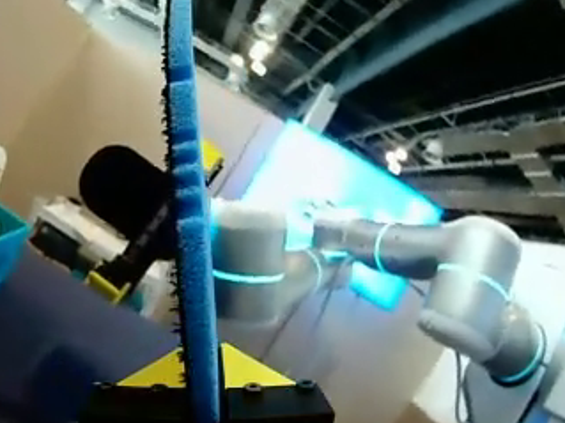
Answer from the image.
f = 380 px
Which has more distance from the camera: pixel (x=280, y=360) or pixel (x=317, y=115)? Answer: Pixel (x=317, y=115).
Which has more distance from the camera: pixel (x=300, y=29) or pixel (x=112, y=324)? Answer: Pixel (x=300, y=29).
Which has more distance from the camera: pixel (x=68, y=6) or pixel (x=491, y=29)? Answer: Pixel (x=491, y=29).
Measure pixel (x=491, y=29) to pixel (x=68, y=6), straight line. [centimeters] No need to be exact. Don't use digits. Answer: Four hundred seventy-eight centimetres.
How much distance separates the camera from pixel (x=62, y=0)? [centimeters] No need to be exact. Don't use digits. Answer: One hundred ninety-six centimetres.
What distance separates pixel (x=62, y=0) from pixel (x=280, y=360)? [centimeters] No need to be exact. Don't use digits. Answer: Two hundred eighty-seven centimetres.
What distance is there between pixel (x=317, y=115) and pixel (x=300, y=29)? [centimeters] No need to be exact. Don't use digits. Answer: One hundred sixty-two centimetres.
